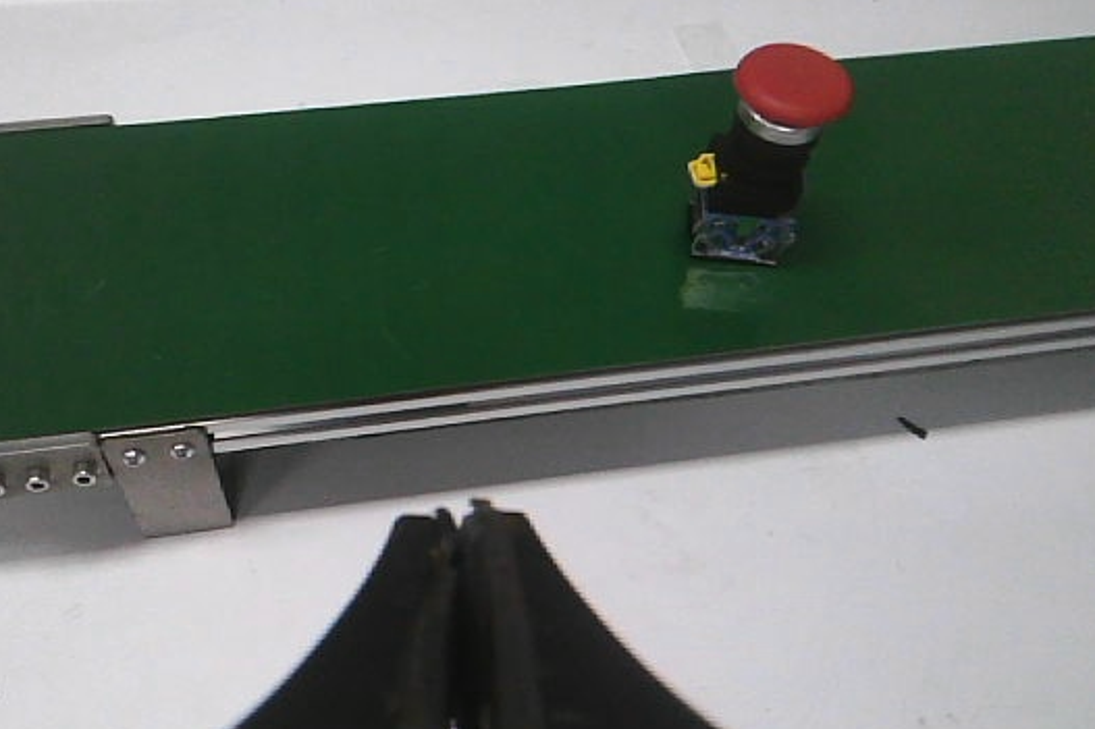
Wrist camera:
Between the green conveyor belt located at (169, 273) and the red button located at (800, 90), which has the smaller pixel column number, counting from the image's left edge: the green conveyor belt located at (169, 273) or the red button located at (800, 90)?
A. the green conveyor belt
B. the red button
A. the green conveyor belt
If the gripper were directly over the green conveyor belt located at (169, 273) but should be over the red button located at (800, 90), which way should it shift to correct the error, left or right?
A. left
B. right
B. right
